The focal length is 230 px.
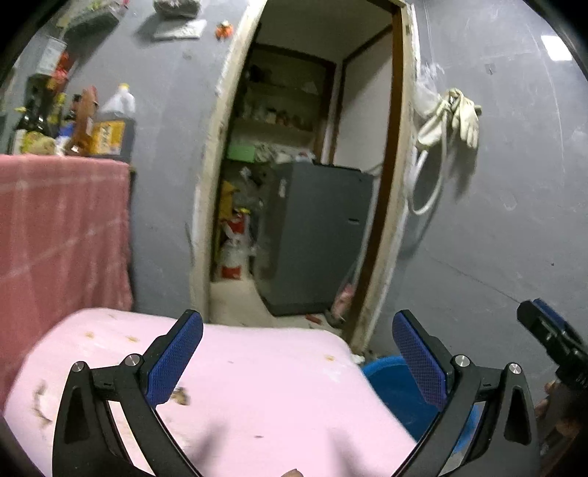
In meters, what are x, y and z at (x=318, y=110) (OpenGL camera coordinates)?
(0.213, 1.265, -1.804)

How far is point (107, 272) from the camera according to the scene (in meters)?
0.39

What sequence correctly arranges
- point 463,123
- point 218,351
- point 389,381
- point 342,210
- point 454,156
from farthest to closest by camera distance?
point 342,210
point 454,156
point 463,123
point 389,381
point 218,351

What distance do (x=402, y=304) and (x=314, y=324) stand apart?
0.52m

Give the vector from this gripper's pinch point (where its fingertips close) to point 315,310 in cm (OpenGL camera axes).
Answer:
(11.9, -34.1, -117.1)

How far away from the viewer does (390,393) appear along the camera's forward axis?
41.7 cm

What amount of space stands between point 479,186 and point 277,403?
0.84 m

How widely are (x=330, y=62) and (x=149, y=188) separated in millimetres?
2099

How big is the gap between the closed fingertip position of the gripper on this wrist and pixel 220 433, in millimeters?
153

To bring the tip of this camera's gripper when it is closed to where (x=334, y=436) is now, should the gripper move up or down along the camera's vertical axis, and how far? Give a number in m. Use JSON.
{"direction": "down", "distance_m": 0.148}

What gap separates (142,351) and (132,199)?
51.2cm

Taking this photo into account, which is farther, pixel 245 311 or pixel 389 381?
pixel 245 311

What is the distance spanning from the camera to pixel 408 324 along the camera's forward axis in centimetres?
9.0

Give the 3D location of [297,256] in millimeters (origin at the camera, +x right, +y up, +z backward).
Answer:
(7, -48, -1148)

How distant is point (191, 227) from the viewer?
624 mm

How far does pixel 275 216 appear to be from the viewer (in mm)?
1193

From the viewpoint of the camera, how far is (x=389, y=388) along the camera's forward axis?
16.34 inches

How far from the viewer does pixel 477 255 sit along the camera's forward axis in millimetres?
574

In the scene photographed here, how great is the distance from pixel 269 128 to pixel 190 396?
6.510ft

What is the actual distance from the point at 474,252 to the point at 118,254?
106.5 cm

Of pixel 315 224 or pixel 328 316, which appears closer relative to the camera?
pixel 315 224

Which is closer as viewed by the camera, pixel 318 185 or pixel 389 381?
pixel 389 381

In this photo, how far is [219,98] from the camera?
1.769 feet

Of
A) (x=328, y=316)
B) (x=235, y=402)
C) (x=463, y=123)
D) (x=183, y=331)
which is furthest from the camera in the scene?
(x=328, y=316)

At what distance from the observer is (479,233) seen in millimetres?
570

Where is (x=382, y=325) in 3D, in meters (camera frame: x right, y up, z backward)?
(0.411, -0.372, -0.971)

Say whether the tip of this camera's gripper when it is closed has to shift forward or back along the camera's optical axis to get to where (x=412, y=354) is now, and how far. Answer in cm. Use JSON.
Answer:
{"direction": "back", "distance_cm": 5.0}
